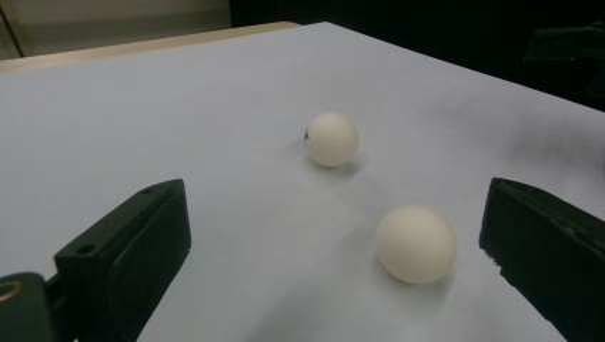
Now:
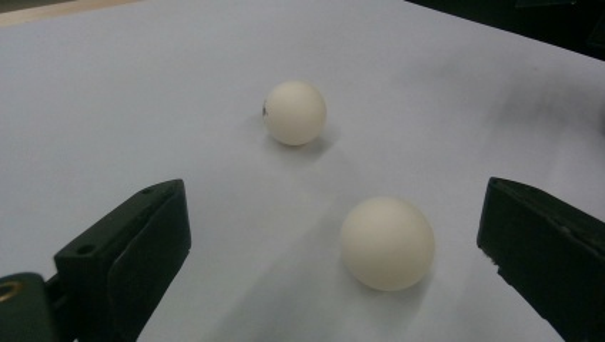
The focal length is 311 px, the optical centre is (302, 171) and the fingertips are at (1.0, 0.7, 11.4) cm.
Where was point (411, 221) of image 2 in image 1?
[438, 223]
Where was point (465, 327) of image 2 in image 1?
[484, 319]
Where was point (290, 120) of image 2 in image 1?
[329, 144]
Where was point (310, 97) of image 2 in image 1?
[346, 126]
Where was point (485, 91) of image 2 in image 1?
[497, 132]
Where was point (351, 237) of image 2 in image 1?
[387, 235]
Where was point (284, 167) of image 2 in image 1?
[320, 184]
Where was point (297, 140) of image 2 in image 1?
[333, 161]
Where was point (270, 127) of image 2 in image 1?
[310, 149]
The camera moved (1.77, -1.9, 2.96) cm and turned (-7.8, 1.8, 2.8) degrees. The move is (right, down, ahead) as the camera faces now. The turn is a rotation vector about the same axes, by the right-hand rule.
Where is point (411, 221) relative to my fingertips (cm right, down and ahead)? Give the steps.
Same point in image 1: (438, 223)
Lens distortion: small
Corrected for the turn = (438, 223) rotated by (7.8, -1.8, -2.8) degrees = (426, 174)
Disparity in y = 174 - 221 = -47 px
Pixels from centre = 174 - 171 = 3 px
Depth = (focal length * move down - pixels from centre * move ahead) / disparity = (311 * (-1.9) - 3 * 2.96) / (-47) = (-590.9 - 8.88) / (-47) = -599.78 / (-47) = 12.8 cm
Right of the camera = (x - centre x) * depth / focal length = (411 - 302) * 12.8 / 311 = 4.5 cm
Down from the camera = (y - centre y) * depth / focal length = (221 - 171) * 12.8 / 311 = 2.1 cm
Offset = (right, down, depth) - fingertips = (4.5, 2.1, 12.8) - (1.0, 0.7, 11.4) = (3.5, 1.4, 1.4) cm
Would closing now pinch that exact spot? maybe
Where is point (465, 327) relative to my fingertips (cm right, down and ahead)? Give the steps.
Same point in image 1: (484, 319)
Lens distortion: small
Corrected for the turn = (484, 319) rotated by (7.8, -1.8, -2.8) degrees = (468, 260)
Disparity in y = 260 - 327 = -67 px
Pixels from centre = 260 - 171 = 89 px
Depth = (focal length * move down - pixels from centre * move ahead) / disparity = (311 * (-1.9) - 89 * 2.96) / (-67) = (-590.9 - 263.44) / (-67) = -854.34 / (-67) = 12.8 cm
Right of the camera = (x - centre x) * depth / focal length = (465 - 302) * 12.8 / 311 = 6.7 cm
Down from the camera = (y - centre y) * depth / focal length = (327 - 171) * 12.8 / 311 = 6.4 cm
Offset = (right, down, depth) - fingertips = (6.7, 6.4, 12.8) - (1.0, 0.7, 11.4) = (5.7, 5.7, 1.4) cm
Would closing now pinch that exact spot? no
